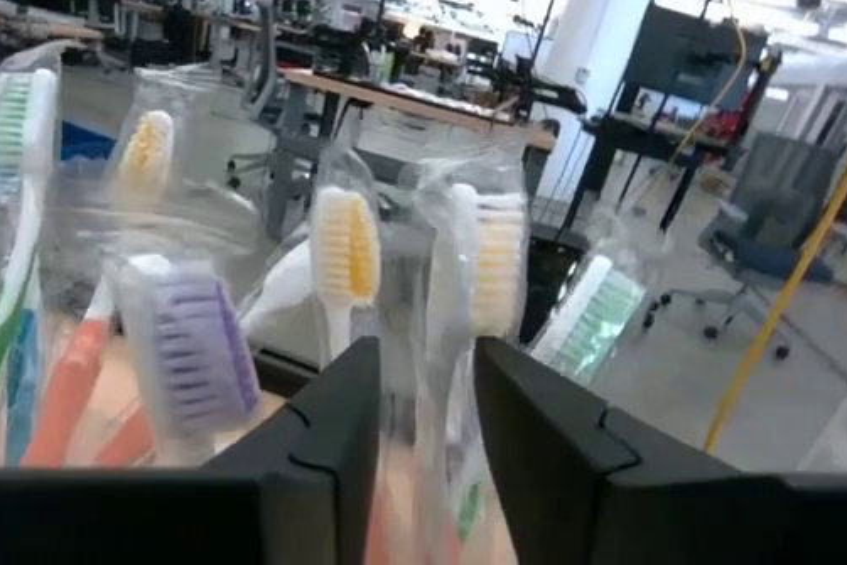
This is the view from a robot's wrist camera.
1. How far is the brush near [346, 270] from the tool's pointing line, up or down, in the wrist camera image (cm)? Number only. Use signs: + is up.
0.8
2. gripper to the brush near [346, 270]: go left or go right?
left
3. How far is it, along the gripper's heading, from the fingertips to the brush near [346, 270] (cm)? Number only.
2.6
